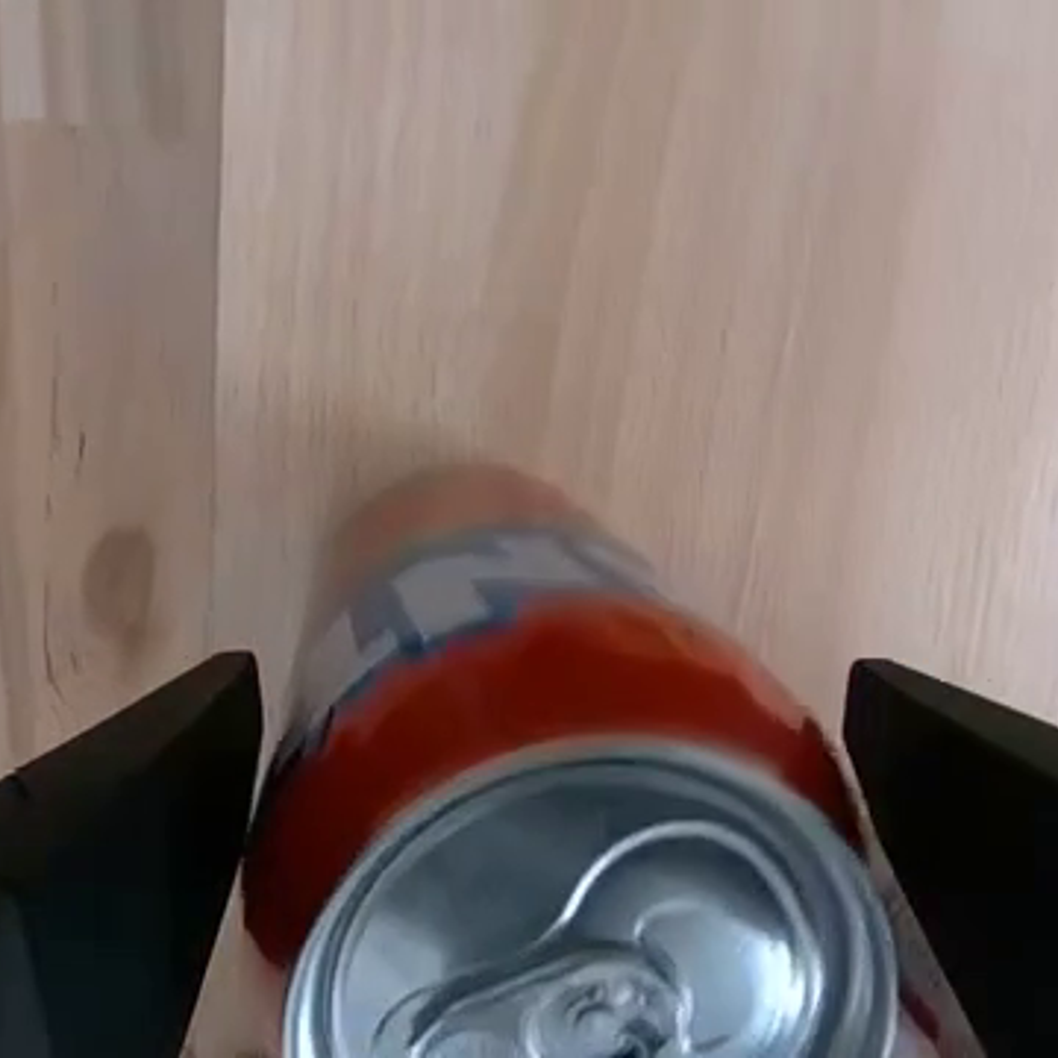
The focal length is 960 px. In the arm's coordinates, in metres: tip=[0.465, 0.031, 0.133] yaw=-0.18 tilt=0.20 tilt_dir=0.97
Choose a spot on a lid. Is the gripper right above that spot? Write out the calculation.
Lid: pixel (609, 906)
Where the gripper would land: (579, 690)
Gap right in the image: about -0.002 m
Gap up in the image: about -0.012 m
Image right, in the arm's axes = (cos(yaw), sin(yaw)) = (cos(-0.18), sin(-0.18)) = (0.984, -0.179)
Image up, in the arm's axes = (-sin(yaw), cos(yaw)) = (0.179, 0.984)
Move = gap right * image right + gap up * image up = -0.002 * (0.984, -0.179) + (-0.012) * (0.179, 0.984) = (-0.004, -0.011) m
Target = tip + move = (0.465, 0.031) + (-0.004, -0.011) = (0.461, 0.020) m
Distance to move = sqrt((-0.004)^2 + (-0.011)^2) = 0.012 m
Lined up (within 0.02 m)? 0.012 < 0.02, so yes
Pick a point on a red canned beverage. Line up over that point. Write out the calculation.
Red canned beverage: pixel (559, 877)
Where the gripper would land: (579, 690)
Gap right in the image: about -0.007 m
Gap up in the image: about -0.008 m
Image right, in the arm's axes = (cos(yaw), sin(yaw)) = (cos(-0.18), sin(-0.18)) = (0.984, -0.179)
Image up, in the arm's axes = (-sin(yaw), cos(yaw)) = (0.179, 0.984)
Move = gap right * image right + gap up * image up = -0.007 * (0.984, -0.179) + (-0.008) * (0.179, 0.984) = (-0.008, -0.007) m
Target = tip + move = (0.465, 0.031) + (-0.008, -0.007) = (0.457, 0.024) m
Distance to move = sqrt((-0.008)^2 + (-0.007)^2) = 0.011 m
Lined up before moving (within 0.02 m)? 0.011 < 0.02, so yes
